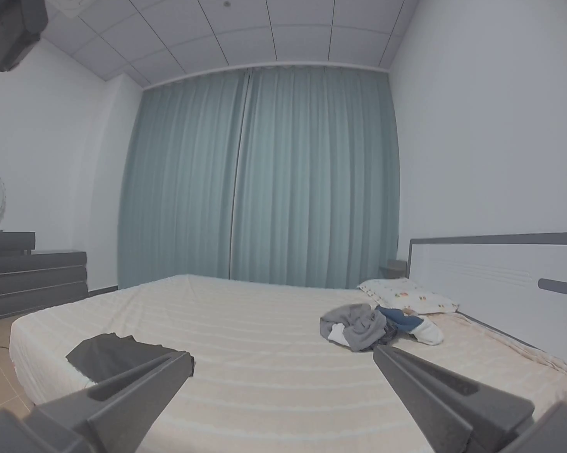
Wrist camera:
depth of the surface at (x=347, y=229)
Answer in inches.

about 76.3 inches

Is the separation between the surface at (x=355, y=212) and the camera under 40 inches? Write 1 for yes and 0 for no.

0

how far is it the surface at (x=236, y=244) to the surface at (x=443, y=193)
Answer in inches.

about 73.2 inches

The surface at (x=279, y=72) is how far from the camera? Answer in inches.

about 85.7 inches

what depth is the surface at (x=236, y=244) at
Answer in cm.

about 202.5 centimetres

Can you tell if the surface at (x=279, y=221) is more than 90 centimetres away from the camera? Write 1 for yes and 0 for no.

1

